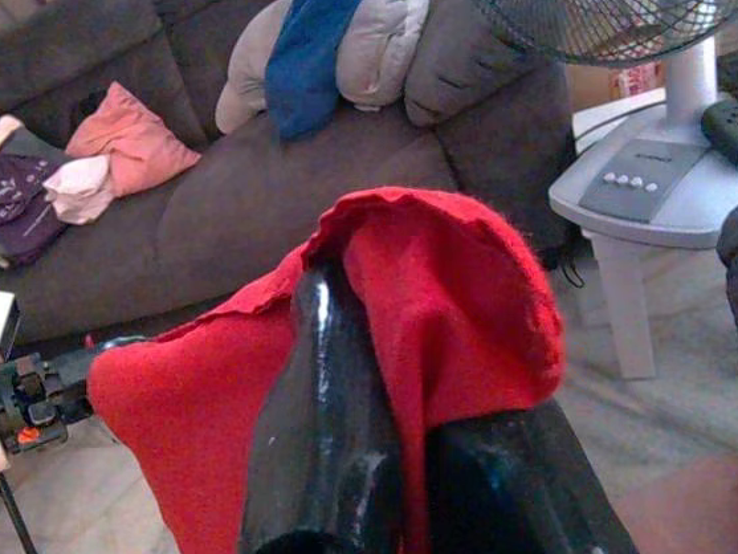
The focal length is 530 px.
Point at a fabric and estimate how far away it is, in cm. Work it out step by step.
Location: (301, 93)
Opposite edges: (275, 44), (335, 62)
Span in the image = sqrt((335 - 275)^2 + (62 - 44)^2) = 63 px
True span ≈ 12.8 cm
Depth = focal length * true span / span in the image = 530 * 12.8 / 63 = 107.7 cm
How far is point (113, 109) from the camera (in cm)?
143.0
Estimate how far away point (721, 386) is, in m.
0.843
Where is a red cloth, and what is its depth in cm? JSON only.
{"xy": [452, 286], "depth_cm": 6.3}
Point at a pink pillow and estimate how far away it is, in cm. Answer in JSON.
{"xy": [125, 137], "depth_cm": 141.0}
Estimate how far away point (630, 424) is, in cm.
87.2
